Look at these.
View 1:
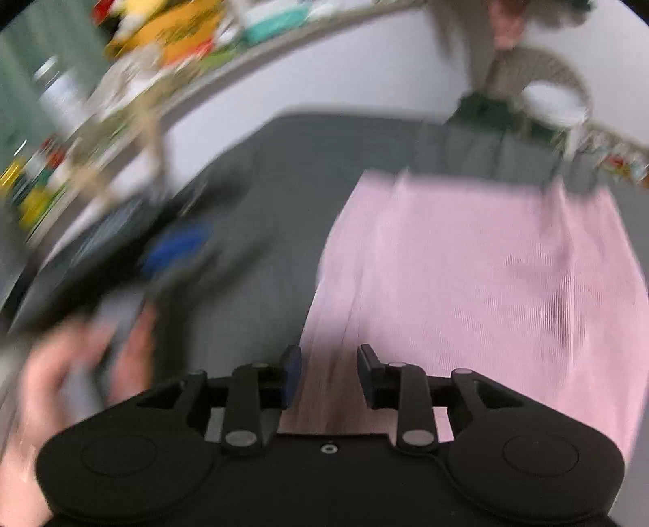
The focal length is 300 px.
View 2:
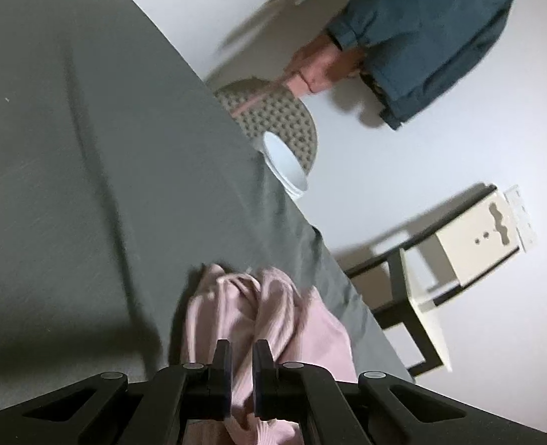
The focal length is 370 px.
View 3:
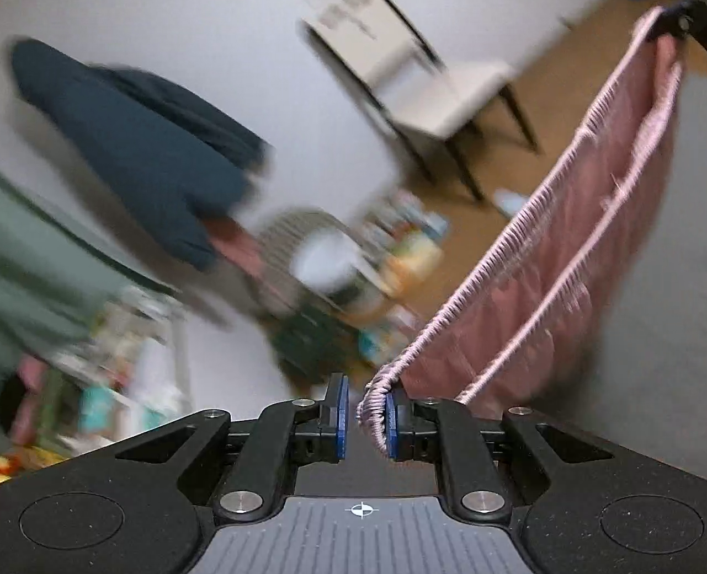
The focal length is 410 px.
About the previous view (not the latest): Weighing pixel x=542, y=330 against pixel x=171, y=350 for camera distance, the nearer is pixel x=171, y=350.
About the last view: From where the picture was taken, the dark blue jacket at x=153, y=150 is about 101.5 centimeters away.
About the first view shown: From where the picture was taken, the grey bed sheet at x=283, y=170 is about 39.3 centimeters away.
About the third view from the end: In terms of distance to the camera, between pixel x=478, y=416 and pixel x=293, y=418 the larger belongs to pixel x=293, y=418.
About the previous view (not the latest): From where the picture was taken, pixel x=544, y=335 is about 164.7 centimeters away.
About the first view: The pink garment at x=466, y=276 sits 21.8 centimeters from the camera.
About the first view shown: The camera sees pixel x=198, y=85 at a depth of 40.2 centimeters.
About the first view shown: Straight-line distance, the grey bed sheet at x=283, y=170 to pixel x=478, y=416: 39.4 centimeters.
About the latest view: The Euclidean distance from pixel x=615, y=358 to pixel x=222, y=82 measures 151.1 centimeters.
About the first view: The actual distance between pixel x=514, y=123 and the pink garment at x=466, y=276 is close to 88.7 centimeters.
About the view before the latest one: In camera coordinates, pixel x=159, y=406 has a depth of 7.4 centimeters.
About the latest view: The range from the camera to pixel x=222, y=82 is 135.1 centimeters.
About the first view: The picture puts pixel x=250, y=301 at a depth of 27.6 centimeters.
